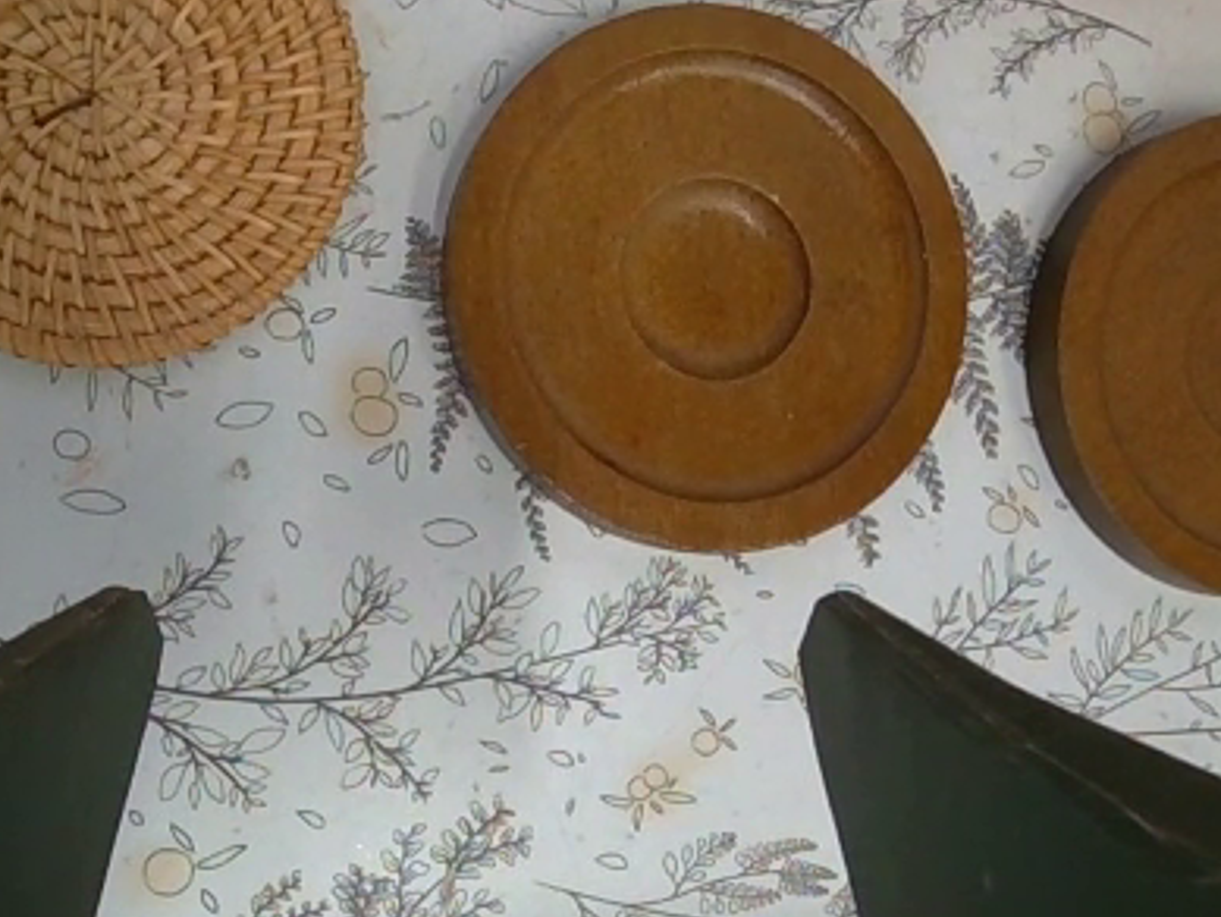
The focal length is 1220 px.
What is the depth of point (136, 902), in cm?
22.4
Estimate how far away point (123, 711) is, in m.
0.139
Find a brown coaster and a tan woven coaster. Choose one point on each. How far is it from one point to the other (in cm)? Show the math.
Brown coaster: at (704, 259), depth: about 24.5 cm
Tan woven coaster: at (76, 73), depth: about 21.9 cm
Gap across the image: about 12.1 cm
Depth gap = 24.5 - 21.9 = 2.6 cm
Distance = sqrt(gap across the image^2 + depth gap^2) = sqrt(12.1^2 + 2.6^2) = 12.4 cm
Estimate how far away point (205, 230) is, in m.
0.224
